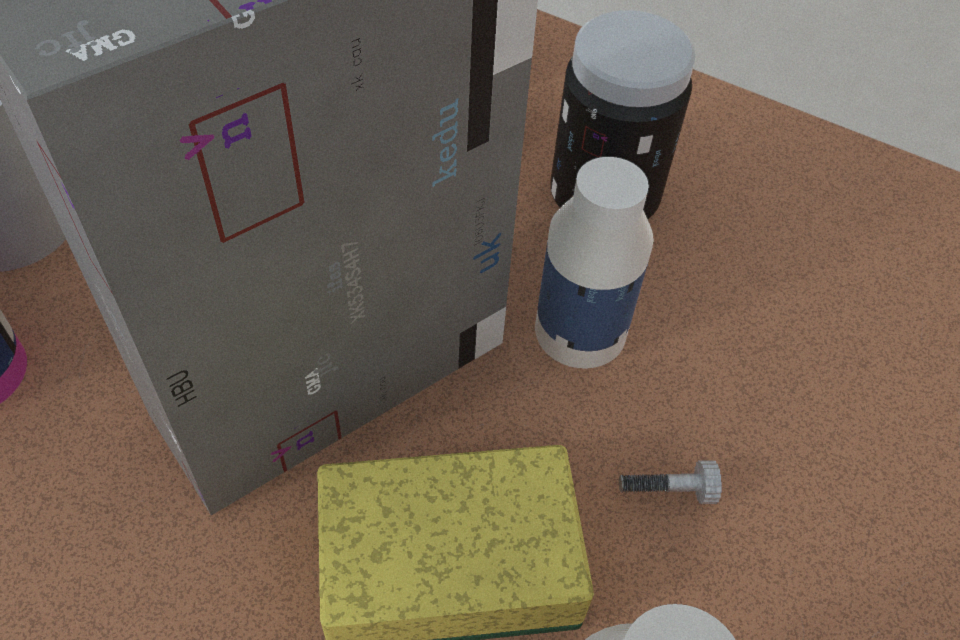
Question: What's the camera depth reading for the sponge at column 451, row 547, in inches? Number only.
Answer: 14.7

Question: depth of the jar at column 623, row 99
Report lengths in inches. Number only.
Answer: 17.6

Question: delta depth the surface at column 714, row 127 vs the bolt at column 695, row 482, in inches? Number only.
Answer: 6.1

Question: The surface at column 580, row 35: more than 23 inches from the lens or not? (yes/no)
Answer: No.

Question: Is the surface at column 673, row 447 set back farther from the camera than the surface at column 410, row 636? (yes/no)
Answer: Yes.

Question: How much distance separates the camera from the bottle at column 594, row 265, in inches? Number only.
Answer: 16.1

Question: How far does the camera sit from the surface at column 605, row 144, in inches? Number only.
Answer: 18.5

